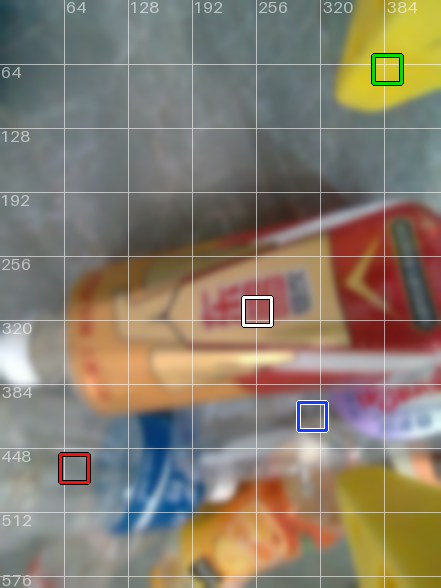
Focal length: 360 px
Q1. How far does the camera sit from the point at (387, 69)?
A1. 7.9 centimetres

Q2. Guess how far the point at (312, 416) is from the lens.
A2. 17.9 centimetres

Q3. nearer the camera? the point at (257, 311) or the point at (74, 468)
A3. The point at (257, 311)

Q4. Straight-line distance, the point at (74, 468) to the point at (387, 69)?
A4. 20.0 centimetres

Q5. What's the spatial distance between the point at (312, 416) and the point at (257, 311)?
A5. 9.0 centimetres

